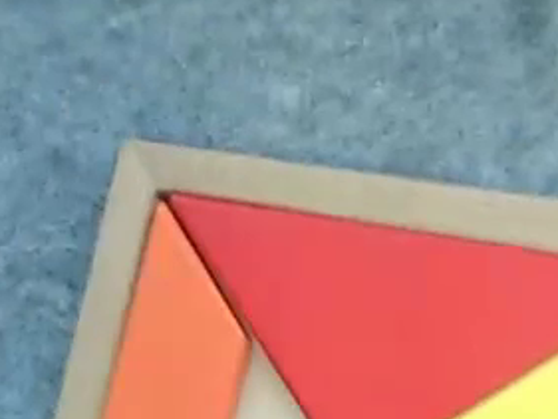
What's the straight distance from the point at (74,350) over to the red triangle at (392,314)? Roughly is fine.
Around 6 cm, point to point.

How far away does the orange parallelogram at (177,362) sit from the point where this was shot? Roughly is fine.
17 cm, roughly.

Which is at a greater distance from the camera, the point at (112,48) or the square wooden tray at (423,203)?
the point at (112,48)

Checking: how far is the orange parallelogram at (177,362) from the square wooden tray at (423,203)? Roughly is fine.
approx 6 cm

